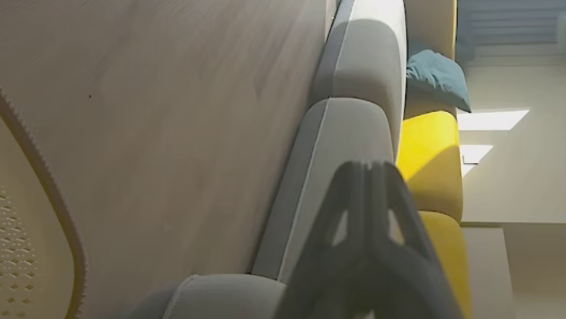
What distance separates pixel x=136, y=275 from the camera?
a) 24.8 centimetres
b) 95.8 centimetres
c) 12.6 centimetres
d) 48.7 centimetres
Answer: b
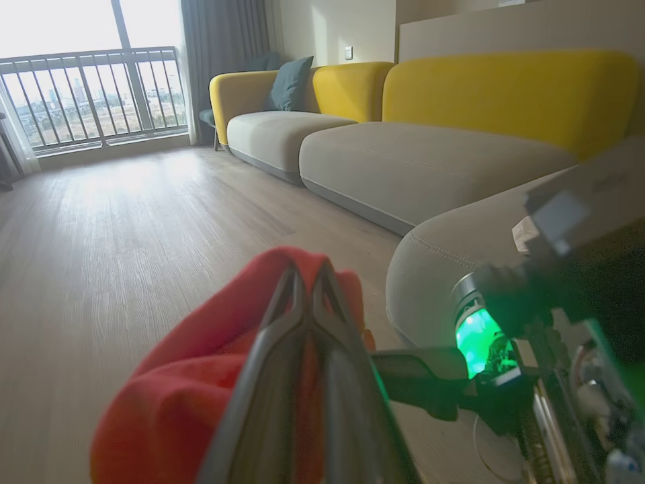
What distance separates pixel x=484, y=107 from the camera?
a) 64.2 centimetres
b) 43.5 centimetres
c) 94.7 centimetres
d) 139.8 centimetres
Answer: d
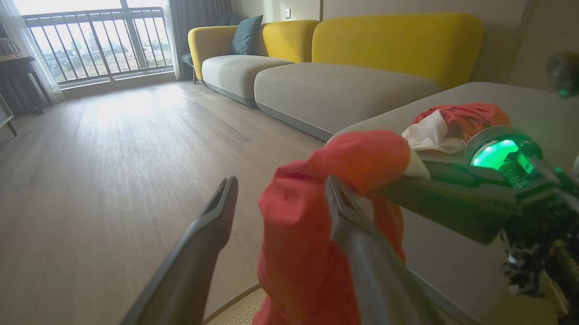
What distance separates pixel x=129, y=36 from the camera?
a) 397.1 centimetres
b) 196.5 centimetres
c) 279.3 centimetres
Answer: c
